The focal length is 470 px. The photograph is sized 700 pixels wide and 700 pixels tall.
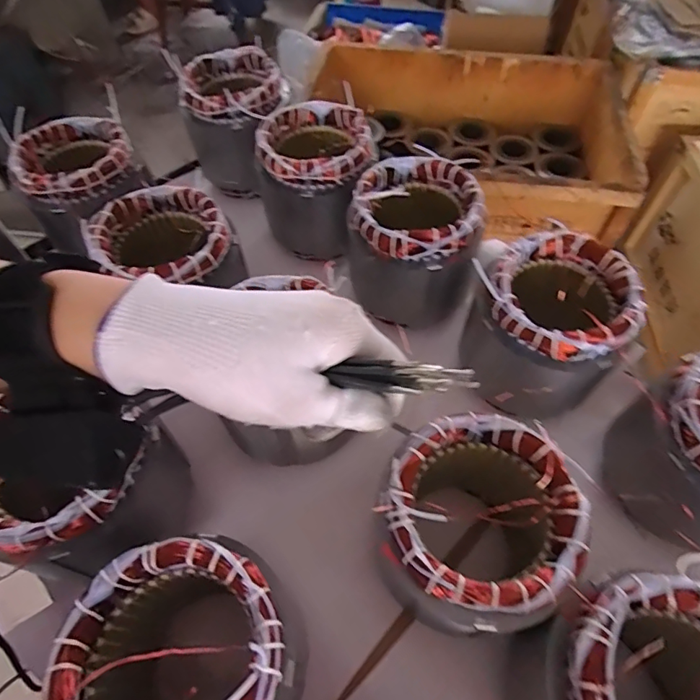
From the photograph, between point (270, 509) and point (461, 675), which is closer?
point (461, 675)

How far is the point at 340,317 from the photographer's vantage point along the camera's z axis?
0.205 m

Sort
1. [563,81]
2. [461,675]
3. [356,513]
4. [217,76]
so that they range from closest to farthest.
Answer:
[461,675] < [356,513] < [217,76] < [563,81]

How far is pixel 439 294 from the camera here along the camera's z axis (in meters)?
0.549

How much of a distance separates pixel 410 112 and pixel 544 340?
136.7 cm

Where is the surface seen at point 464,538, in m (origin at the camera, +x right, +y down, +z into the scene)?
(0.115, 0.189, 0.476)

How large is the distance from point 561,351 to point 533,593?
209 millimetres

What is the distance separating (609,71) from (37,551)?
1817 millimetres

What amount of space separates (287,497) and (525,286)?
349 mm

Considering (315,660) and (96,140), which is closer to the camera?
(315,660)

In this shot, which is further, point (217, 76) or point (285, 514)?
point (217, 76)

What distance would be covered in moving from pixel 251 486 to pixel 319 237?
0.336 m

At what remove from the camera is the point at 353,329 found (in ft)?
0.672

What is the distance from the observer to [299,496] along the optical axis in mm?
513

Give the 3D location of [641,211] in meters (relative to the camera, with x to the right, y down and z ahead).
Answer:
(0.959, -0.454, 1.557)

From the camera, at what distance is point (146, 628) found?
1.341 ft

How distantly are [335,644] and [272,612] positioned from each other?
0.569ft

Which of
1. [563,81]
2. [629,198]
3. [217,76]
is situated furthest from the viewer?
[563,81]

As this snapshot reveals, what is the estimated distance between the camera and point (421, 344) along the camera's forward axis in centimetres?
61.3

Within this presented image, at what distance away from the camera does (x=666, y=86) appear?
1.447 meters

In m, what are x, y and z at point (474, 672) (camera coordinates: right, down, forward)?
(0.107, 0.277, 0.406)

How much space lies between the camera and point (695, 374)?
39.2 centimetres

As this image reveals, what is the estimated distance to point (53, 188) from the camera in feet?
1.800
